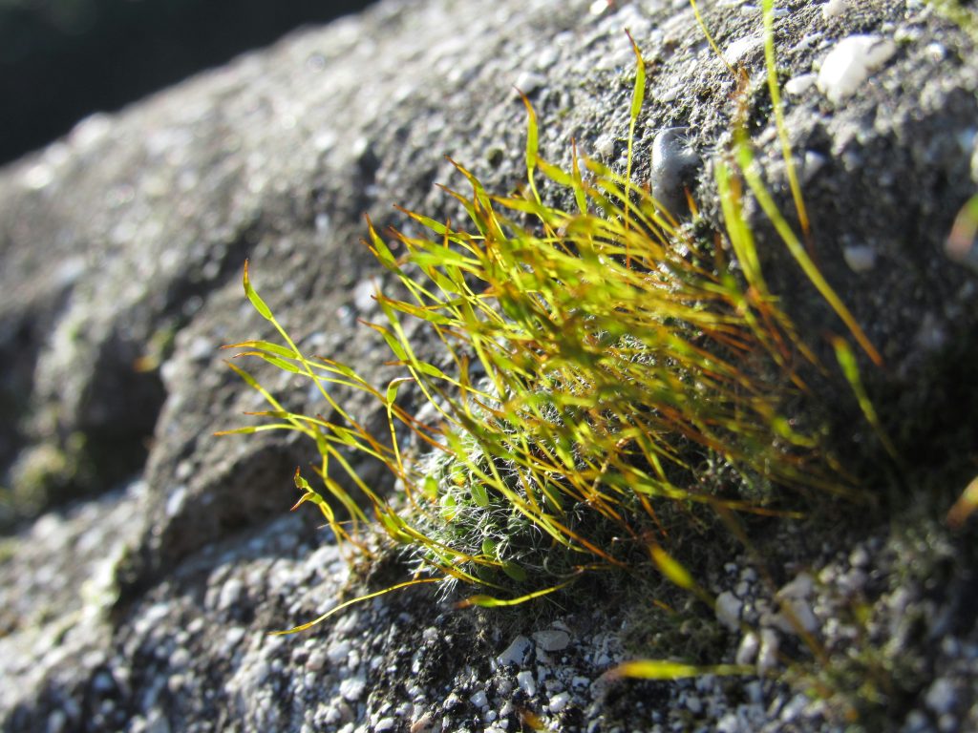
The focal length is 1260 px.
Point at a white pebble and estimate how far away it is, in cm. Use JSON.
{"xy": [852, 65], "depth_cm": 6.3}
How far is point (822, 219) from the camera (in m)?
0.062
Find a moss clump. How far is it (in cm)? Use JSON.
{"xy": [576, 381], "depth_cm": 6.8}
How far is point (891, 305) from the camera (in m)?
0.060
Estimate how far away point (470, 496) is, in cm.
7.1
